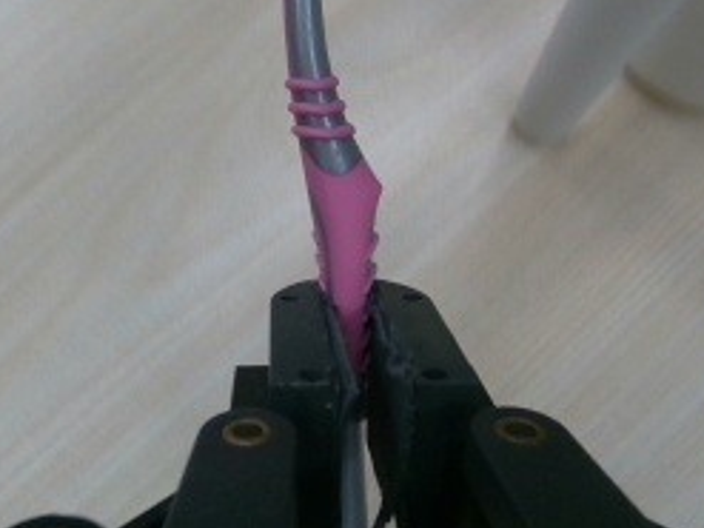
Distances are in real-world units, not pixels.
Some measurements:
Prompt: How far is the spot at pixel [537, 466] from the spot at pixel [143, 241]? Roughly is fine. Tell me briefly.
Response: Roughly 0.15 m.

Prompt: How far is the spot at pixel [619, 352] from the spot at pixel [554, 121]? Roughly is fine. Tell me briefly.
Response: Roughly 0.07 m.

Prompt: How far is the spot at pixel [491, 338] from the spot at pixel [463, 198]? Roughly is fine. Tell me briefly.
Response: Roughly 0.04 m.

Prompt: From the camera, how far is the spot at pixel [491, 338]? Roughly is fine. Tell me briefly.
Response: 0.19 m, roughly.

